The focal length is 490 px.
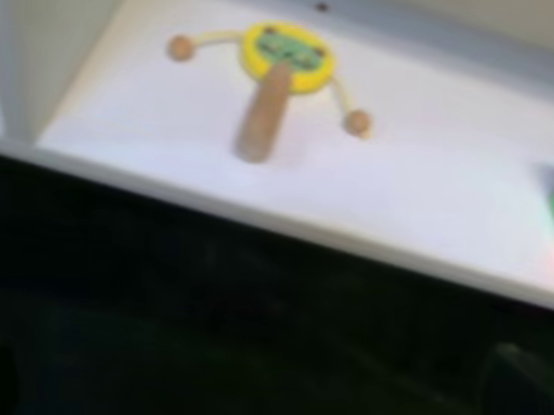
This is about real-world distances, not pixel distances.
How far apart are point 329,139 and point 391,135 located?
38 millimetres

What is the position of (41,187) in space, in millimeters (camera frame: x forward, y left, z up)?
(283, 141, 12)

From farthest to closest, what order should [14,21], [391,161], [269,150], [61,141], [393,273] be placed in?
[393,273]
[391,161]
[269,150]
[61,141]
[14,21]

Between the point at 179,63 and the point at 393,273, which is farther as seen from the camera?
the point at 393,273

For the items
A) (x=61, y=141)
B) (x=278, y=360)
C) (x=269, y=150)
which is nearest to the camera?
(x=61, y=141)

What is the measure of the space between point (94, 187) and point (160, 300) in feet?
0.28

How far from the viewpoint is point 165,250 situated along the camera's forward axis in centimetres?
28.3

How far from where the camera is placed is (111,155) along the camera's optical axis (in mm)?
199

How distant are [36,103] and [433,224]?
0.580 feet

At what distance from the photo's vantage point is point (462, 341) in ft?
1.00

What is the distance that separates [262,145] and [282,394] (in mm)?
131

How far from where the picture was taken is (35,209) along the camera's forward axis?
274 mm

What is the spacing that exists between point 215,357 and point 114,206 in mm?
108

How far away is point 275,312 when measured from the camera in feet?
0.92

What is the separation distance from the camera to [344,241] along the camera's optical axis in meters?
0.22

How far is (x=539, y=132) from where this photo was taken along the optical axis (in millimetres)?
297

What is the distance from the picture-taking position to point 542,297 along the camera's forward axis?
229 millimetres

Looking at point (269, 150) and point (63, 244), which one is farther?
point (63, 244)

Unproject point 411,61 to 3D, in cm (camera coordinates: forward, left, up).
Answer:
(30.1, -8.1, 8.9)

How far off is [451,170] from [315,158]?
0.07 m

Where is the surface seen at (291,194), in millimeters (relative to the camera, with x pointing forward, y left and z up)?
(215, -6, 6)

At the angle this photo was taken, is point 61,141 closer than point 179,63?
Yes

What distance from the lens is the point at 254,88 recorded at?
0.25m
